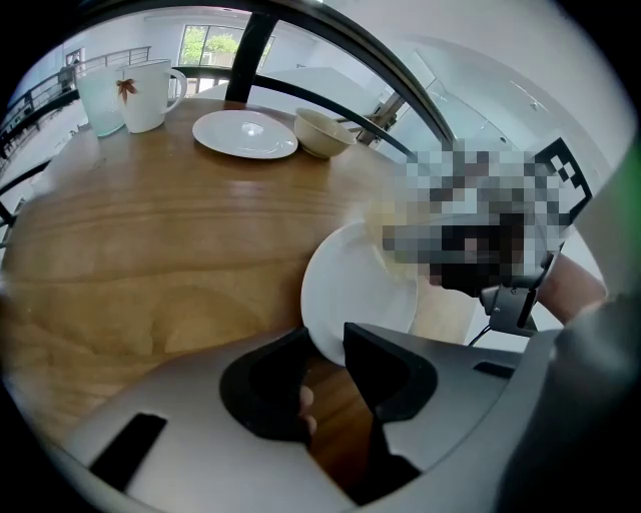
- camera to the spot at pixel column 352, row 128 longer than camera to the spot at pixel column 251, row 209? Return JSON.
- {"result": true}
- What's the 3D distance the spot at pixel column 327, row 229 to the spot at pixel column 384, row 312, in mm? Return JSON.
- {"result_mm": 104}
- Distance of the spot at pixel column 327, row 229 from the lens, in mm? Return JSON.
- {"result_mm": 162}
